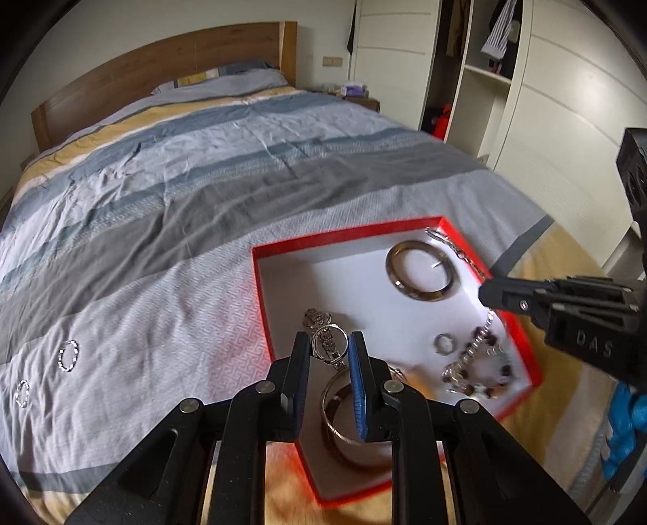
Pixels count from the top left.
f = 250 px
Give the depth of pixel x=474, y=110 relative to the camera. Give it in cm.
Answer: 110.6
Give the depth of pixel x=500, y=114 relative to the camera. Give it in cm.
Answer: 112.0
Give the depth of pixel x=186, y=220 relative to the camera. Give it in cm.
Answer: 28.9
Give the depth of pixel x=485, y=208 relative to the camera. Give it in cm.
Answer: 34.0
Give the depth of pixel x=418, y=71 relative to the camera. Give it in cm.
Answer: 101.7
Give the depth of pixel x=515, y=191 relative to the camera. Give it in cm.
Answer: 41.8
